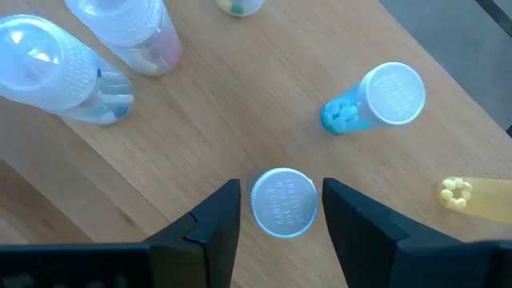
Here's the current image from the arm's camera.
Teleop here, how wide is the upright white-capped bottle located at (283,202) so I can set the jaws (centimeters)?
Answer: 2.6 centimeters
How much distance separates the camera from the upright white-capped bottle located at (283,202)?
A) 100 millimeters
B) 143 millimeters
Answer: A) 100 millimeters
